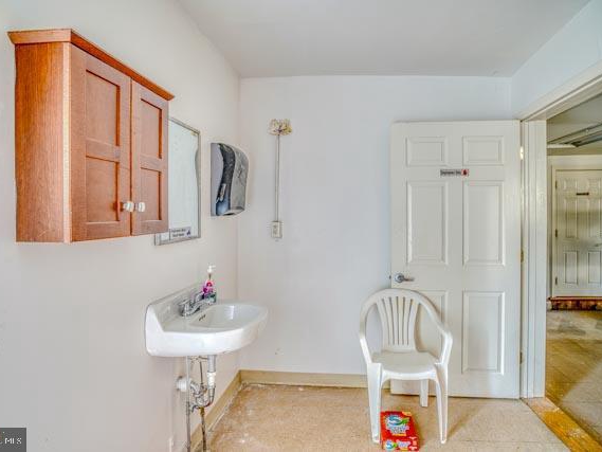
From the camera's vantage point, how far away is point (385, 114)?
298 centimetres

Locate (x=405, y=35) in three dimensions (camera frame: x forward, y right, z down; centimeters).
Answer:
(233, 62, -113)

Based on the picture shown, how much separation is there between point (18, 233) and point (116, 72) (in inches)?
21.0

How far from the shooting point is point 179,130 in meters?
1.95

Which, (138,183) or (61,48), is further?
(138,183)

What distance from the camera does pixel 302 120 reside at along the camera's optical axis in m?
3.01

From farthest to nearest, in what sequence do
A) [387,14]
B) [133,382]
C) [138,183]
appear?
[387,14]
[133,382]
[138,183]

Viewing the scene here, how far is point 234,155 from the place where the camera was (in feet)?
8.13

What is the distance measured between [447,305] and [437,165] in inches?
39.1

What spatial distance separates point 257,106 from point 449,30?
143 cm

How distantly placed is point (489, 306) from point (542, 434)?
2.65 feet

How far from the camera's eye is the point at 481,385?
2.80 m

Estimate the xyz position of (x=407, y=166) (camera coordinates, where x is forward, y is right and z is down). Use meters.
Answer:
(2.81, 0.76, -0.42)

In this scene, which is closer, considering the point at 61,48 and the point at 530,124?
the point at 61,48

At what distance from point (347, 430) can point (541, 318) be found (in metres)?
1.58

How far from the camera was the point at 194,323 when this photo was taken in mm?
1893

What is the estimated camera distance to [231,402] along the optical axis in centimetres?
273

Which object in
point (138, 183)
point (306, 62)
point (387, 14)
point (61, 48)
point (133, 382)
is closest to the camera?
point (61, 48)

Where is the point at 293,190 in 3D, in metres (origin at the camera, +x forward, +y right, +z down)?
(3.03, -0.06, -0.28)

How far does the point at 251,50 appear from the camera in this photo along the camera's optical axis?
254 centimetres

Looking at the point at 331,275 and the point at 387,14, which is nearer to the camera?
the point at 387,14

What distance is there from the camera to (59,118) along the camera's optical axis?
3.22 ft

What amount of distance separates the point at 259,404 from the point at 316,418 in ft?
1.41
